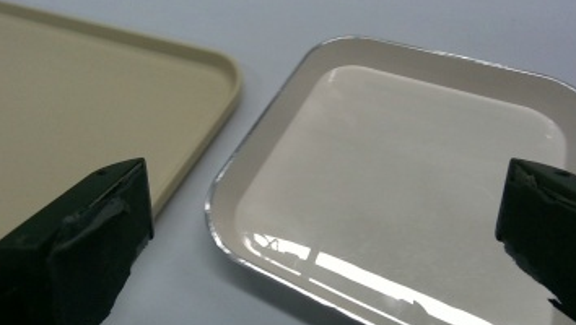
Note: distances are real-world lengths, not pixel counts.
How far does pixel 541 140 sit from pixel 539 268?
0.431 ft

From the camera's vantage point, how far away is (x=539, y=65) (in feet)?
0.681

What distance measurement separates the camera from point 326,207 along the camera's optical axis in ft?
0.557

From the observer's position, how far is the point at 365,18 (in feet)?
0.823

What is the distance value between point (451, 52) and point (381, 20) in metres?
0.056

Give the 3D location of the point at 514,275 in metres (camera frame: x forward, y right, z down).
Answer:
(0.143, 0.092, 0.046)

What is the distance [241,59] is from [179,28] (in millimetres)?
68

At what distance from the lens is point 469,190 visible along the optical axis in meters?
0.165

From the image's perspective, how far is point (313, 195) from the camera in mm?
174

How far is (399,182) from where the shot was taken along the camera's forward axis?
0.565 feet

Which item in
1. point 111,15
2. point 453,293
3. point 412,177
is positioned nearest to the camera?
point 453,293

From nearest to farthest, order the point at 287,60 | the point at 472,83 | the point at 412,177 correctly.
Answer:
the point at 412,177 → the point at 472,83 → the point at 287,60

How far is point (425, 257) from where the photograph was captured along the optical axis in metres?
0.150

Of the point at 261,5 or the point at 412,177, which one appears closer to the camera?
the point at 412,177

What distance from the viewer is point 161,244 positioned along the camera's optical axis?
6.62 inches

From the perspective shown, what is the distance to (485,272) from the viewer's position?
0.472 feet

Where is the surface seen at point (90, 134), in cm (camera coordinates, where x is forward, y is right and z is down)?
(21.2, -11.8, -1.7)

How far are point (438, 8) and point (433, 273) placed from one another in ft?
0.633

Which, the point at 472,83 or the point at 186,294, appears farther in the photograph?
the point at 472,83

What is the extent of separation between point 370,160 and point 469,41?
117 mm

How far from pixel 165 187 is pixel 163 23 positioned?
16.3 cm

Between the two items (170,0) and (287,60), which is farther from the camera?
(170,0)

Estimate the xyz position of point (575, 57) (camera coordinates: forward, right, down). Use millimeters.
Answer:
(208, 174, -64)
